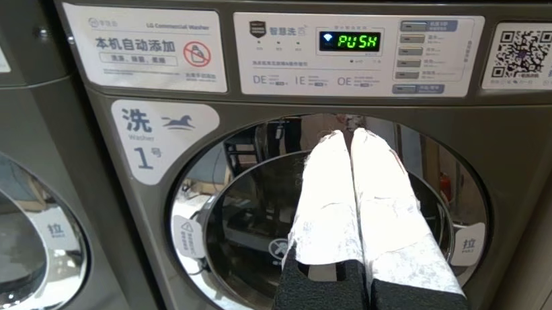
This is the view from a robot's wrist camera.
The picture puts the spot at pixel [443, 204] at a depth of 66.5 cm.
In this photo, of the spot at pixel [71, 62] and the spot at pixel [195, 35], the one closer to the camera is the spot at pixel [195, 35].
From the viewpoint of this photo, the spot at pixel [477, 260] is 72.8 cm away.
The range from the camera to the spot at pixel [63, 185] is 73.8 cm.
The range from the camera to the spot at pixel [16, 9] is 56.8 cm.
